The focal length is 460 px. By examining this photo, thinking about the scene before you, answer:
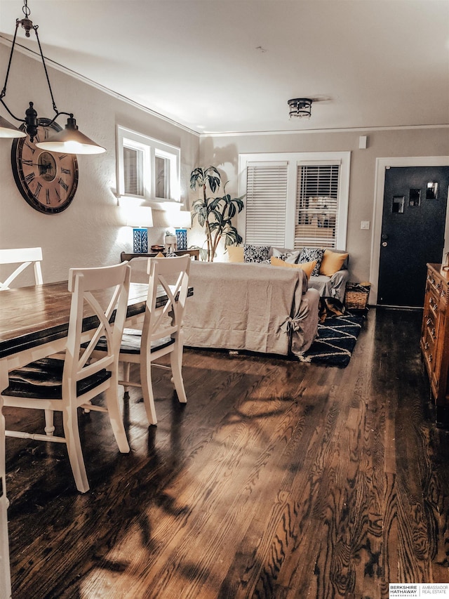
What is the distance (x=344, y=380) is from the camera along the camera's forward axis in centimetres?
357

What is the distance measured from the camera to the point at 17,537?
5.59 feet

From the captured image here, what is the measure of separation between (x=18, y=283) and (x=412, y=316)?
194 inches

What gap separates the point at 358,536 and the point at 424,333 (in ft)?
8.67

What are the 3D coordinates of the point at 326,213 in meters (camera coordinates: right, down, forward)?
(1.60, -1.35, 7.26)

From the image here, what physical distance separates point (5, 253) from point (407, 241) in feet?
18.6

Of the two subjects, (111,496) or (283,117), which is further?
(283,117)

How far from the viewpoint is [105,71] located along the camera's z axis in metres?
4.54

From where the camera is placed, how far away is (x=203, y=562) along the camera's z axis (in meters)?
1.60

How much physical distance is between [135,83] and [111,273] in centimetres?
357

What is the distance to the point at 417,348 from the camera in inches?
179

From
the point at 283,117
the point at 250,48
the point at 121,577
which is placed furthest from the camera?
the point at 283,117

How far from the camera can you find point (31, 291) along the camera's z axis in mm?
2812

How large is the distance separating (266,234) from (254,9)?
461 centimetres

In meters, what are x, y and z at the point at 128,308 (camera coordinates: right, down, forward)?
(-0.51, 0.05, 2.47)

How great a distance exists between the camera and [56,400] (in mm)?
1996

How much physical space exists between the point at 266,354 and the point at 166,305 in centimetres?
168

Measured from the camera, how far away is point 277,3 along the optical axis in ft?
9.99

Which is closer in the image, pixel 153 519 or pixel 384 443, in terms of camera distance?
pixel 153 519

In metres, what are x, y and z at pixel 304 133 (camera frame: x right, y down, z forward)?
(1.24, -2.59, 7.20)

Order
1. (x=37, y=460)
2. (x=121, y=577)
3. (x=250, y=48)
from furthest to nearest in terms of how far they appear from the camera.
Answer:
(x=250, y=48)
(x=37, y=460)
(x=121, y=577)

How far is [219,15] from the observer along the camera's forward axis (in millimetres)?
3225

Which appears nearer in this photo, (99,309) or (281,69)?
(99,309)
